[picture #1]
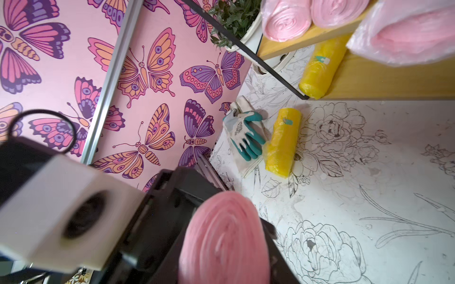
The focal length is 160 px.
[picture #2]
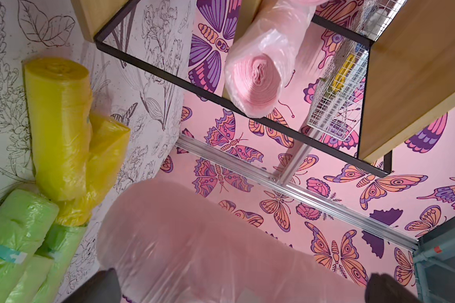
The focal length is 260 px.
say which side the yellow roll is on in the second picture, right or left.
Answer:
Left.
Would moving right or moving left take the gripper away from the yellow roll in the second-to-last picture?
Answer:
Left.
